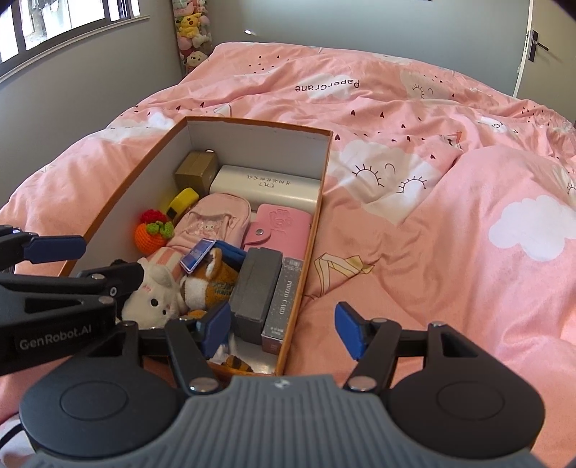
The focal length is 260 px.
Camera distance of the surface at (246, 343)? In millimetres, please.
256 millimetres from the camera.

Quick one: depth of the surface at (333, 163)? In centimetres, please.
That's 42.4 centimetres.

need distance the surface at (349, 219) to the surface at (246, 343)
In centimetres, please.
21.5 centimetres

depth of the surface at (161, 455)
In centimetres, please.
Roughly 3.1 centimetres from the viewpoint.

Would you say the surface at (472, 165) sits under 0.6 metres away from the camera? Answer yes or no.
yes

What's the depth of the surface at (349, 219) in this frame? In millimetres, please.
I'd say 367 millimetres.

